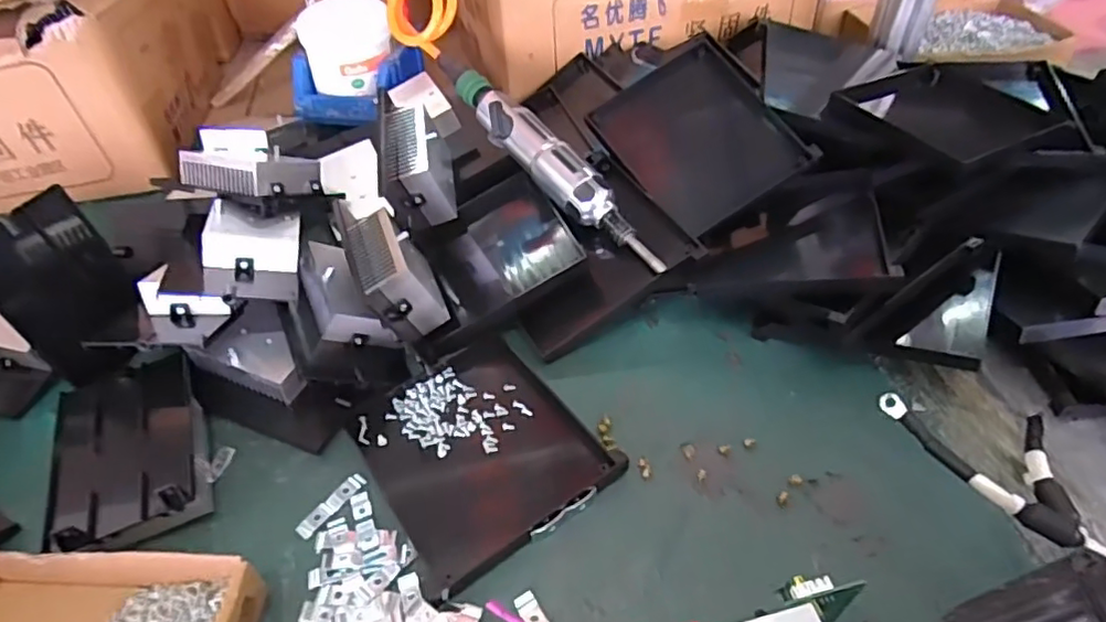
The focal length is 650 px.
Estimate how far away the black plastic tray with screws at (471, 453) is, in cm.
42.8
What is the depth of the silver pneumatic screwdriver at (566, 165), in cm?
52.4
